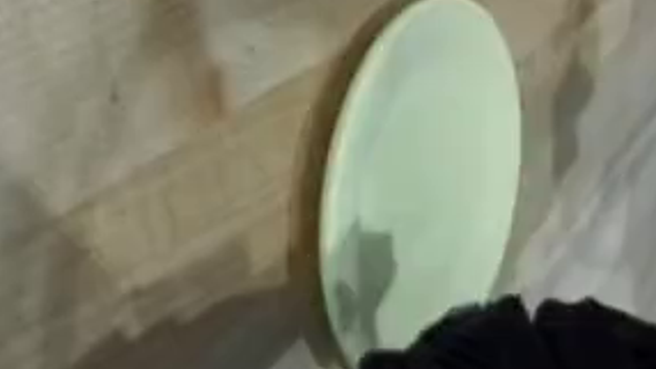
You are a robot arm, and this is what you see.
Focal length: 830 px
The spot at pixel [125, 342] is 0.0 cm above the tabletop.
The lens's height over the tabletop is 11.9 cm.
